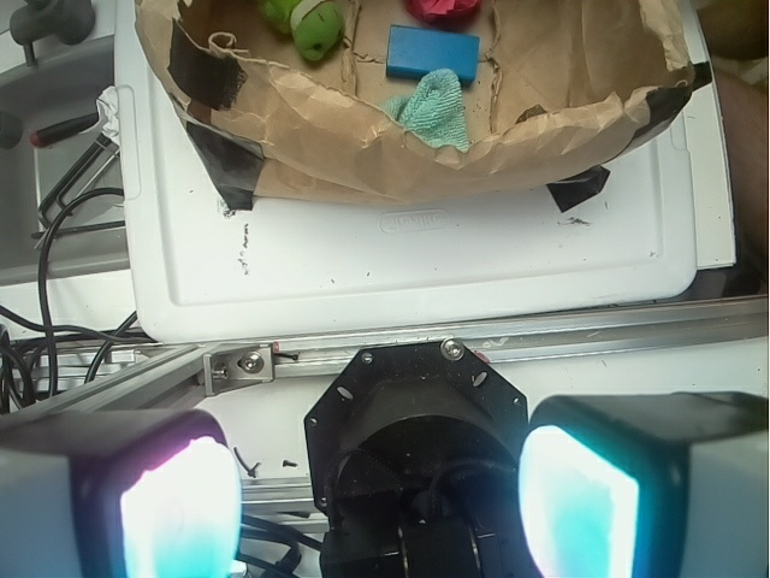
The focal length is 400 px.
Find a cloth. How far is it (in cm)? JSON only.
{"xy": [431, 113], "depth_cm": 25.8}
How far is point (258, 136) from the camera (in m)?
0.168
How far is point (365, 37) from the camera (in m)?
0.280
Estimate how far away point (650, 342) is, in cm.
28.0
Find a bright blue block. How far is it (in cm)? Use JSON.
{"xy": [418, 51], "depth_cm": 26.5}
